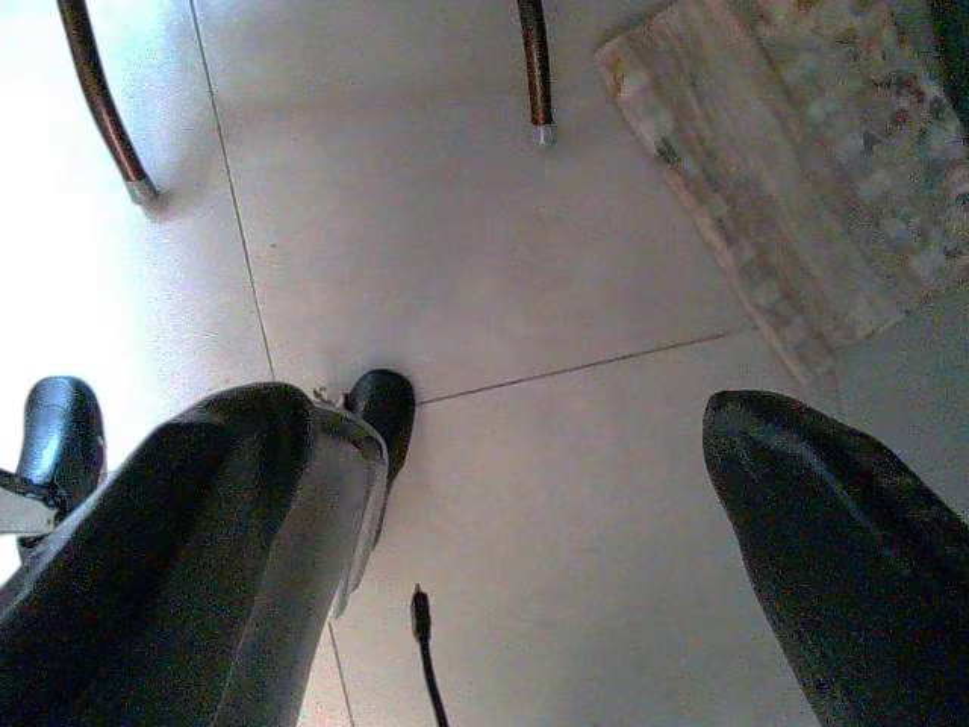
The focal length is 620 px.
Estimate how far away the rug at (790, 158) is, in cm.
67.0
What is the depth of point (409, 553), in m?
0.632
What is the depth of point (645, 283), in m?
0.638
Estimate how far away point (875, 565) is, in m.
0.063
